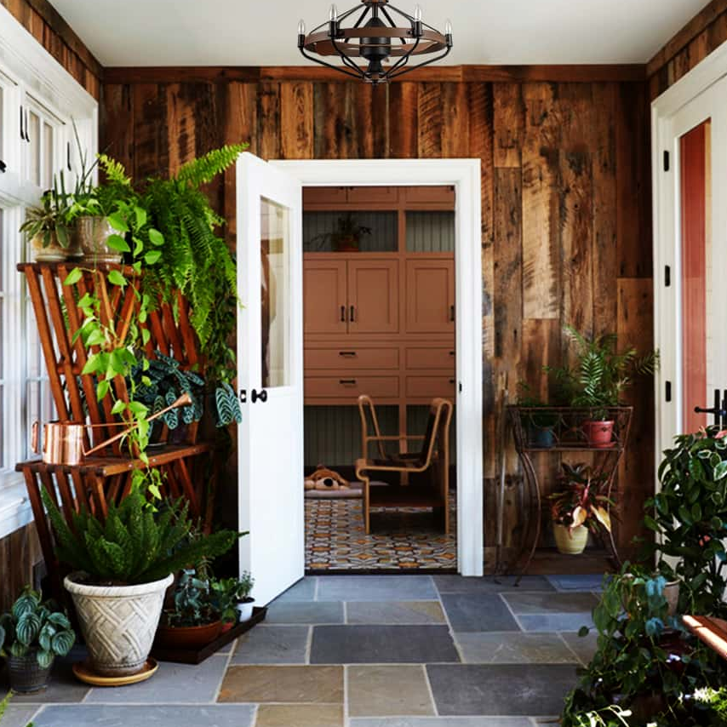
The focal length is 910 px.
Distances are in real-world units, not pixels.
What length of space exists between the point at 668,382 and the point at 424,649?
191cm

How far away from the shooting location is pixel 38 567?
12.6 ft

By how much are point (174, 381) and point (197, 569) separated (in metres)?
0.81

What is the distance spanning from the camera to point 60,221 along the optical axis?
3472 millimetres

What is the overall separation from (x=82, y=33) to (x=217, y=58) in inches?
26.5

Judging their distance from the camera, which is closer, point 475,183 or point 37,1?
point 37,1

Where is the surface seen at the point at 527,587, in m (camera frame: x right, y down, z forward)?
(0.82, 1.12, 4.54)

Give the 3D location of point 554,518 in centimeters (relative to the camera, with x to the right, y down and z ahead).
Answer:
(96, 78, 457)

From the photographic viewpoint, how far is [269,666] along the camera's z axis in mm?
3414

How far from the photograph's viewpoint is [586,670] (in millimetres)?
2875

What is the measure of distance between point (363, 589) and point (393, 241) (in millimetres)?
4356

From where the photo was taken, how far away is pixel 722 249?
3.79 meters

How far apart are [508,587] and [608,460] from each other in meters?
0.83

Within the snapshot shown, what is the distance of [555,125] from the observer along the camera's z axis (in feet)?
15.7

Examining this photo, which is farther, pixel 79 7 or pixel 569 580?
pixel 569 580

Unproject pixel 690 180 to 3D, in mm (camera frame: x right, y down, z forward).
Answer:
(1547, -863, 4270)

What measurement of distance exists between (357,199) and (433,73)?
11.5 feet

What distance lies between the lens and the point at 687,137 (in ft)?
14.2

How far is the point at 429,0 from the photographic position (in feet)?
12.5

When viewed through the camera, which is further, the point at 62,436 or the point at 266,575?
the point at 266,575

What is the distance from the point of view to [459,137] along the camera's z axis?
475 centimetres
